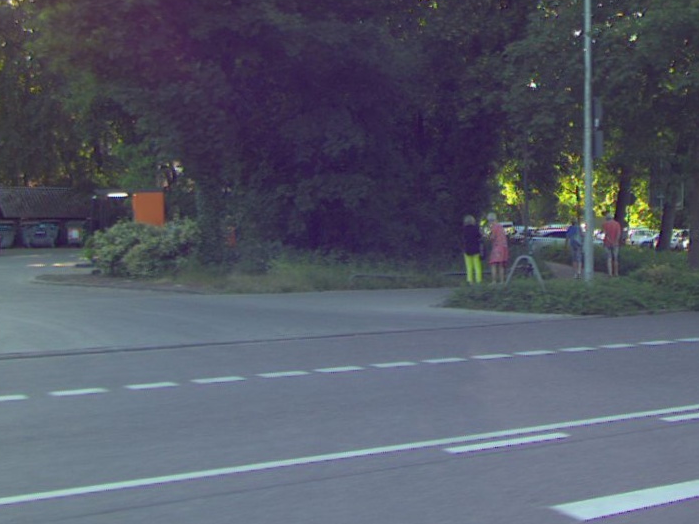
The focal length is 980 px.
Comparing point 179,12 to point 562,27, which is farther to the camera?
point 179,12

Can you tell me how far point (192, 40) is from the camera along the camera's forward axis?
22.5 m

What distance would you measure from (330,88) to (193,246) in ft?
17.2

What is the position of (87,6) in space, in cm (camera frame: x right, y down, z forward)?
(-547, -514, 2025)

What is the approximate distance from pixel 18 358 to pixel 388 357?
394cm

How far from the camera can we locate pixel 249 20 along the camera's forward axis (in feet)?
69.9

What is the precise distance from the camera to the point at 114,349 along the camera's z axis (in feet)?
37.0

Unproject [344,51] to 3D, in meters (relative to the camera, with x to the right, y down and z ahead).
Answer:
(-0.14, -5.11, 24.50)

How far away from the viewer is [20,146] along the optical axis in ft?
163

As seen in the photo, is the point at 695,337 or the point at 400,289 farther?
the point at 400,289

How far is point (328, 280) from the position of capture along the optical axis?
20.6 meters

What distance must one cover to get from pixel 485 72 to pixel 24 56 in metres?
35.2

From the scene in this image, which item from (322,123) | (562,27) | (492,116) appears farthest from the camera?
(492,116)

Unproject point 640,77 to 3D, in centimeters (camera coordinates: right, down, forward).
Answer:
(540, -330, 1812)

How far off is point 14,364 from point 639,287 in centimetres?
1135

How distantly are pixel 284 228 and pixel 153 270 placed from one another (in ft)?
19.9

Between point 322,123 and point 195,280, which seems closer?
point 195,280

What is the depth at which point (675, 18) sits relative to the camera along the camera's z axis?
1616 cm

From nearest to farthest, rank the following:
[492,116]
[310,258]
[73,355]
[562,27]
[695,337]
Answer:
[73,355]
[695,337]
[562,27]
[310,258]
[492,116]

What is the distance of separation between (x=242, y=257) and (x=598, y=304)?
9.30 m

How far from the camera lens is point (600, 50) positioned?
17.1 meters

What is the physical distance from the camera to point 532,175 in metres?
35.4

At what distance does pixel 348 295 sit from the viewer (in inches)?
685
